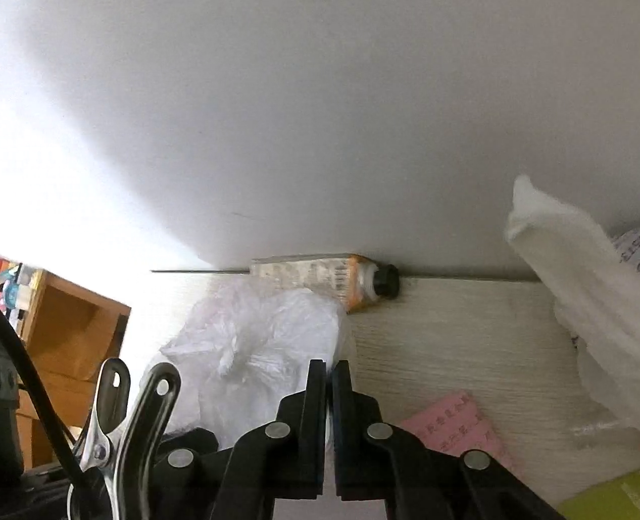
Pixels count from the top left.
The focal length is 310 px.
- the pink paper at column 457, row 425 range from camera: 15.4 cm
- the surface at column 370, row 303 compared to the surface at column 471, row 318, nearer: The surface at column 471, row 318
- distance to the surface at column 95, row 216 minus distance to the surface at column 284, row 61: 14.8 cm
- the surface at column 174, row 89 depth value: 10.8 cm
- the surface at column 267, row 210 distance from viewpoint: 18.9 cm
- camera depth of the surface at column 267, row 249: 24.2 cm
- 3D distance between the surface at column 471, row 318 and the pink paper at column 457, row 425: 6.9 cm
